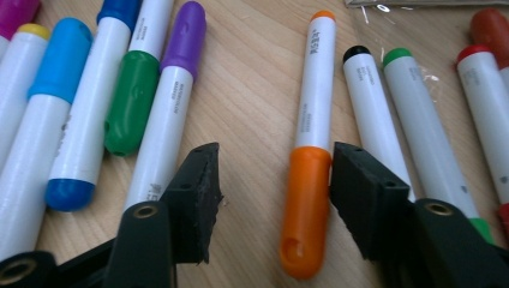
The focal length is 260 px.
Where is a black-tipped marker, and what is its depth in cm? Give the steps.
Location: (376, 120)
Opposite edges: (356, 123), (390, 113)
Apparent size = sqrt((390 - 356)^2 + (123 - 113)^2) = 35 px
Real size ≈ 1.5 cm
Distance = focal length * real size / apparent size = 260 * 1.5 / 35 = 11.1 cm
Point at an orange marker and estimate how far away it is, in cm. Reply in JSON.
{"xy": [309, 162], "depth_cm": 10.0}
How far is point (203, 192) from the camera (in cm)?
7.1
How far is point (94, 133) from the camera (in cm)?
10.2
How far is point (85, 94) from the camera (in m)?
0.107
